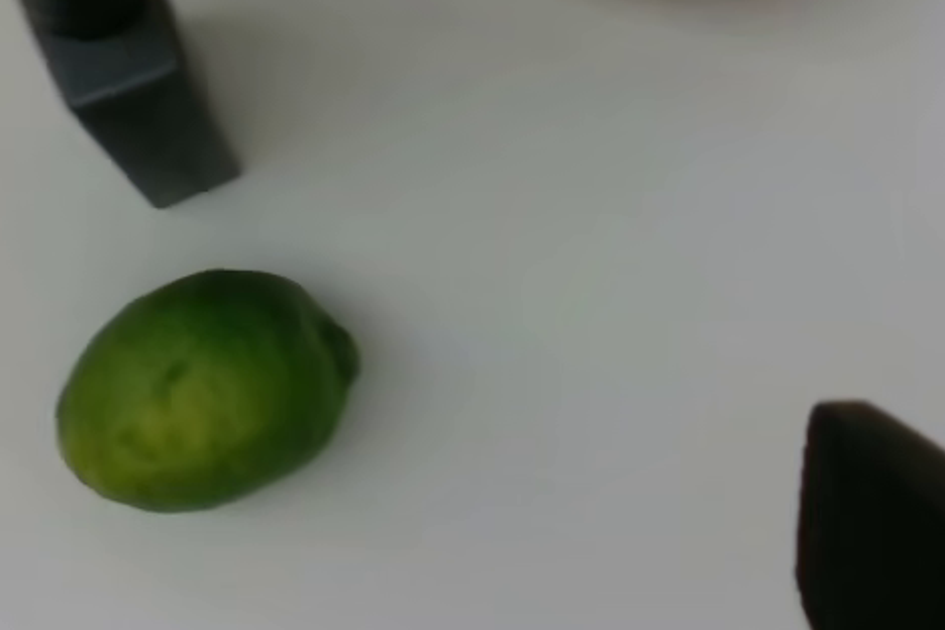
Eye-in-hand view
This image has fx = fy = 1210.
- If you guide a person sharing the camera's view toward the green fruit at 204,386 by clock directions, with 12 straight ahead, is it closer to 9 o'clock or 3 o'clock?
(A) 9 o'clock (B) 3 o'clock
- A
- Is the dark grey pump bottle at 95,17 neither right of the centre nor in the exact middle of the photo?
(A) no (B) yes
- B
